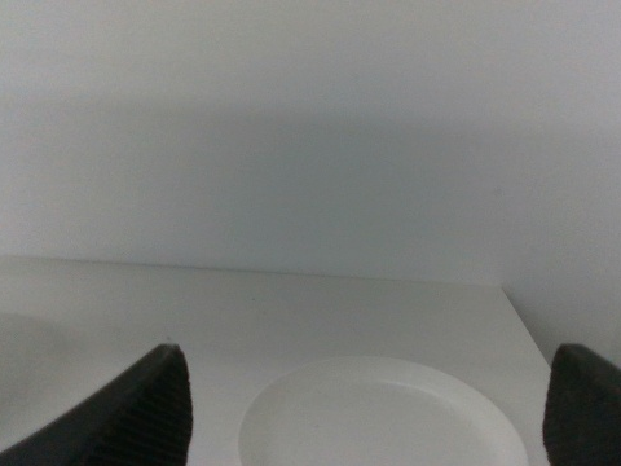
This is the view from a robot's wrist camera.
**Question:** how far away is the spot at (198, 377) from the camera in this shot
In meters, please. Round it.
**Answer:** 0.47 meters.

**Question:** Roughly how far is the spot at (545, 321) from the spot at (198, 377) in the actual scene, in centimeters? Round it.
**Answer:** 43 centimeters.

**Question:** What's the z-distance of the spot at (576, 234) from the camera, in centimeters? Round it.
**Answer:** 65 centimeters.

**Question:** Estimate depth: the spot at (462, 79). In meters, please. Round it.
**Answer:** 0.60 meters.

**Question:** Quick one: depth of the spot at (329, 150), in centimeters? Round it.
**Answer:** 63 centimeters.

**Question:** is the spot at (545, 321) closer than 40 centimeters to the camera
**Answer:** No.

